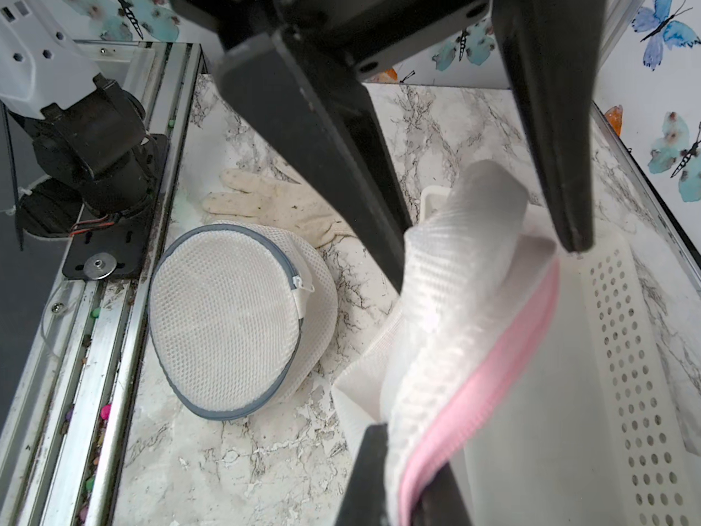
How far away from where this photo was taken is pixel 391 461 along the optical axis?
0.071 metres

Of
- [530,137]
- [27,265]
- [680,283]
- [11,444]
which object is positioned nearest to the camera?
[530,137]

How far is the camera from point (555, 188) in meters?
0.088

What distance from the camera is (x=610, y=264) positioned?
0.416 m

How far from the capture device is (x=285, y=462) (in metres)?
0.360

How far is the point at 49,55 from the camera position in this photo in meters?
0.316

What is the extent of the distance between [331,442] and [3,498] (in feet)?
0.856

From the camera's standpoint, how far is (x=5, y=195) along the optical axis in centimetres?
46.8

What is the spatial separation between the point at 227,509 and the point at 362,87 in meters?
0.355

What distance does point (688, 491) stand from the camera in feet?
0.949

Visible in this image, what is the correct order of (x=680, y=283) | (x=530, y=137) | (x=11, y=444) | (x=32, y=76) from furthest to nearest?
1. (x=680, y=283)
2. (x=11, y=444)
3. (x=32, y=76)
4. (x=530, y=137)

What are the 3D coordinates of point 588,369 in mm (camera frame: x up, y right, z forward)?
(-115, 276, 406)

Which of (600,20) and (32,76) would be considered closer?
(600,20)

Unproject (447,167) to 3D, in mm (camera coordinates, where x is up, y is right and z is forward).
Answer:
(137, 151, 546)

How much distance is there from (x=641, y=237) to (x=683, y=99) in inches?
8.73

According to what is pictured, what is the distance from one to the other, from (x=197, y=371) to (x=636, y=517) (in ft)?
1.412

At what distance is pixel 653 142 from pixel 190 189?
0.733m

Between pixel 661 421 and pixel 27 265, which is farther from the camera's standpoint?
pixel 27 265

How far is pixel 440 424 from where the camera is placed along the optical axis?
0.072 metres

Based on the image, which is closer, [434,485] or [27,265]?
[434,485]

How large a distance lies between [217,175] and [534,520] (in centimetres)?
51.0

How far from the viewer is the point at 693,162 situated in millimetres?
513

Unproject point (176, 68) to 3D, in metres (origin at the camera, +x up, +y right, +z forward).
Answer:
(0.291, -0.272, 0.604)
